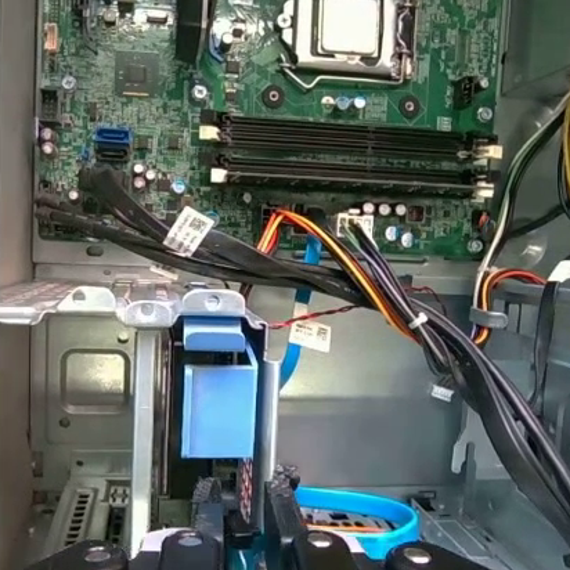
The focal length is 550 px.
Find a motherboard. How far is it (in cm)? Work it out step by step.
Position in the image: (244, 82)
Edges: (37, 95), (493, 105)
Apparent span = sqrt((493 - 37)^2 + (105 - 95)^2) = 456 px
Real span ≈ 24.3 cm
Depth = focal length * real span / apparent span = 550 * 24.3 / 456 = 29.3 cm
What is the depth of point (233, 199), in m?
0.29
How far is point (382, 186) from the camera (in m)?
0.28
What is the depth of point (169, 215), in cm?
28.4
